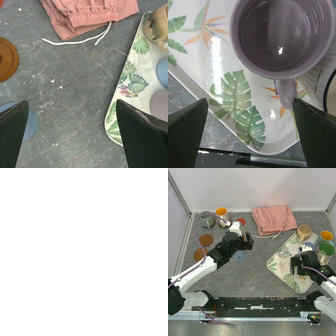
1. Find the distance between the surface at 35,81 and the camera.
Close to 34.1 centimeters.
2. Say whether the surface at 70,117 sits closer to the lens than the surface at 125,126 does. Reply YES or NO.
NO
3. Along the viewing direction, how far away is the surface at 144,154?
9.2 centimeters, roughly.
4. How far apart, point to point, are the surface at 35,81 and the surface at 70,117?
About 11.6 centimeters apart.
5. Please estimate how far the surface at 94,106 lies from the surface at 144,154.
It's about 28.8 centimeters.
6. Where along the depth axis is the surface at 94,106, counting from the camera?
Its depth is about 37.9 centimeters.
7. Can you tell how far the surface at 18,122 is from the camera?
Maybe 11.6 centimeters.
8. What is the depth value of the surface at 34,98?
33.2 centimeters from the camera.
